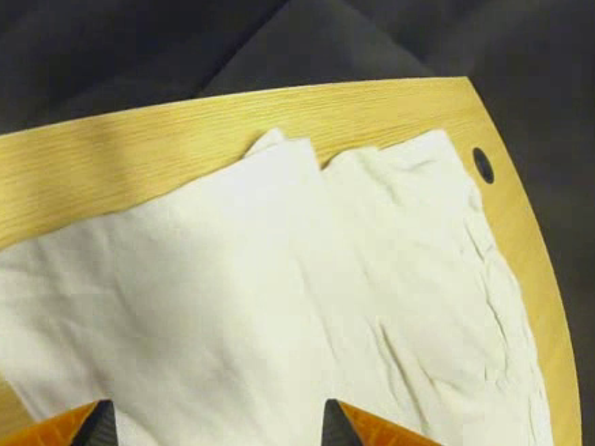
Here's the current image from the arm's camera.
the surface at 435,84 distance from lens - 58 centimeters
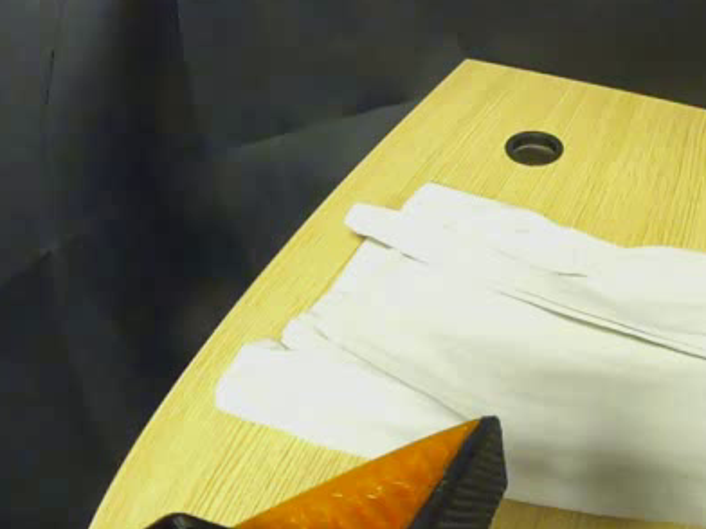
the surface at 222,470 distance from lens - 36 centimeters
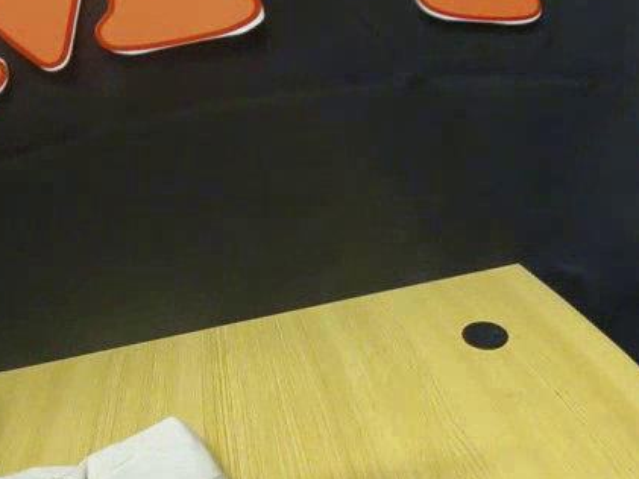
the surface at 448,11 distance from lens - 44 centimeters
